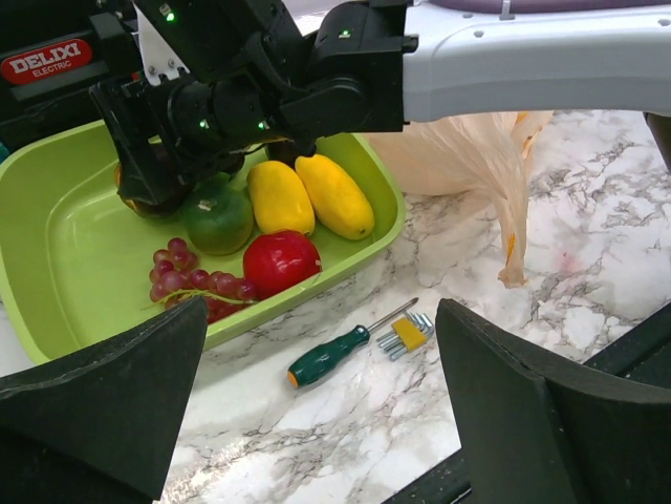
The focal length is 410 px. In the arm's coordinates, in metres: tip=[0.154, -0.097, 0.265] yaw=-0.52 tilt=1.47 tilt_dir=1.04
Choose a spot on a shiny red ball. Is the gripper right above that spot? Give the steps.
Shiny red ball: pixel (279, 259)
Where the gripper would land: (307, 439)
Error right in the image ≈ -0.033 m
Error up in the image ≈ 0.138 m
Image right, in the arm's axes = (cos(yaw), sin(yaw)) = (cos(-0.52), sin(-0.52)) = (0.868, -0.497)
Image up, in the arm's axes = (-sin(yaw), cos(yaw)) = (0.497, 0.868)
Move = error right * image right + error up * image up = -0.033 * (0.868, -0.497) + 0.138 * (0.497, 0.868) = (0.040, 0.136) m
Target = tip + move = (0.154, -0.097) + (0.040, 0.136) = (0.194, 0.039) m
Length of the move = sqrt(0.040^2 + 0.136^2) = 0.142 m
Lined up (within 0.02 m)? 0.142 >= 0.02, so no
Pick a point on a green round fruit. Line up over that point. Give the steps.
Green round fruit: pixel (218, 217)
Where the gripper would land: (307, 439)
Error right in the image ≈ -0.098 m
Error up in the image ≈ 0.194 m
Image right, in the arm's axes = (cos(yaw), sin(yaw)) = (cos(-0.52), sin(-0.52)) = (0.868, -0.497)
Image up, in the arm's axes = (-sin(yaw), cos(yaw)) = (0.497, 0.868)
Move = error right * image right + error up * image up = -0.098 * (0.868, -0.497) + 0.194 * (0.497, 0.868) = (0.011, 0.217) m
Target = tip + move = (0.154, -0.097) + (0.011, 0.217) = (0.165, 0.120) m
Length of the move = sqrt(0.011^2 + 0.217^2) = 0.217 m
Lined up before moving (within 0.02 m)? 0.217 >= 0.02, so no
